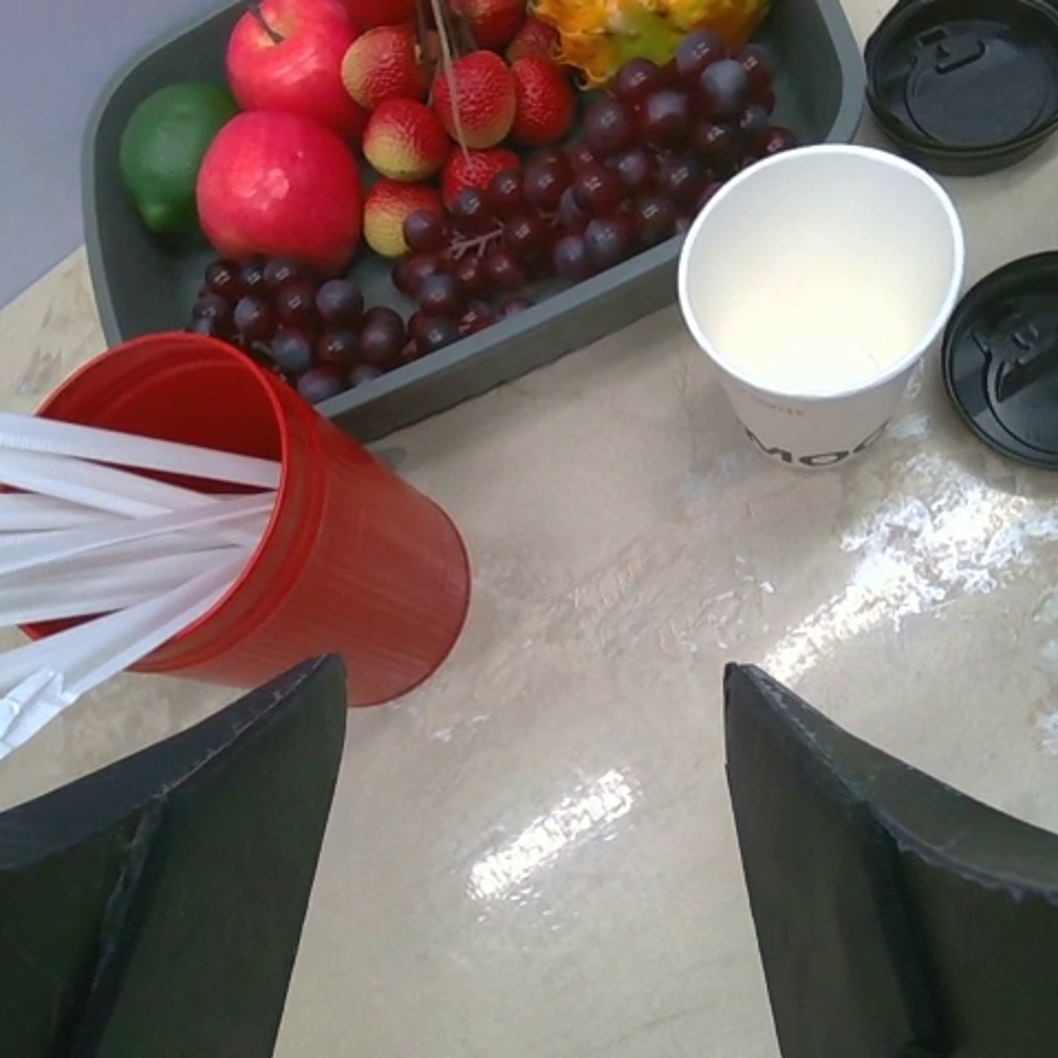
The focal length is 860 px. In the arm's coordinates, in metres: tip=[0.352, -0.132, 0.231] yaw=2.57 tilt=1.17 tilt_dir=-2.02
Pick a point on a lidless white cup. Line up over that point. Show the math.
Lidless white cup: at (821, 274)
Where the gripper would land: (699, 753)
Gap right in the picture ≈ 0.063 m
Gap up in the picture ≈ 0.175 m
Picture right, in the arm's axes = (cos(yaw), sin(yaw)) = (cos(2.57), sin(2.57)) = (-0.841, 0.541)
Picture up, in the arm's axes = (-sin(yaw), cos(yaw)) = (-0.541, -0.841)
Move = gap right × picture right + gap up × picture up = 0.063 × (-0.841, 0.541) + 0.175 × (-0.541, -0.841) = (-0.148, -0.113) m
New position = tip + move = (0.352, -0.132) + (-0.148, -0.113) = (0.204, -0.245) m
Length of the move = √((-0.148)² + (-0.113)²) = 0.186 m
Lined up to begin with (within 0.02 m)? 0.186 ≥ 0.02, so no
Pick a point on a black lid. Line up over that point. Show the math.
Black lid: at (973, 78)
Where the gripper would land: (699, 753)
Gap right in the picture ≈ 0.140 m
Gap up in the picture ≈ 0.286 m
Picture right, in the arm's axes = (cos(yaw), sin(yaw)) = (cos(2.57), sin(2.57)) = (-0.841, 0.541)
Picture up, in the arm's axes = (-sin(yaw), cos(yaw)) = (-0.541, -0.841)
Move = gap right × picture right + gap up × picture up = 0.140 × (-0.841, 0.541) + 0.286 × (-0.541, -0.841) = (-0.272, -0.165) m
New position = tip + move = (0.352, -0.132) + (-0.272, -0.165) = (0.080, -0.297) m
Length of the move = √((-0.272)² + (-0.165)²) = 0.318 m
Lined up to begin with (within 0.02 m)? 0.318 ≥ 0.02, so no
